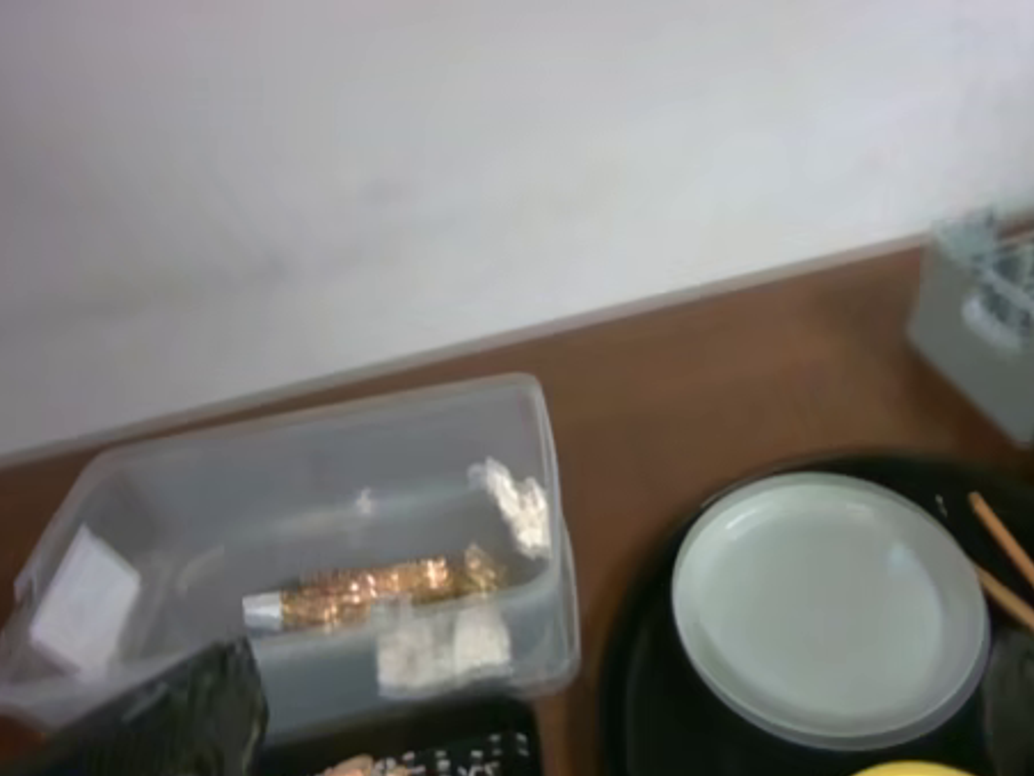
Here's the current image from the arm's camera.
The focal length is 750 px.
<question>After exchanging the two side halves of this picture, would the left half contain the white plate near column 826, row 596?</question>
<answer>Yes</answer>
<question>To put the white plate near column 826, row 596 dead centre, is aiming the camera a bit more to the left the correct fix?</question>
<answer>No</answer>
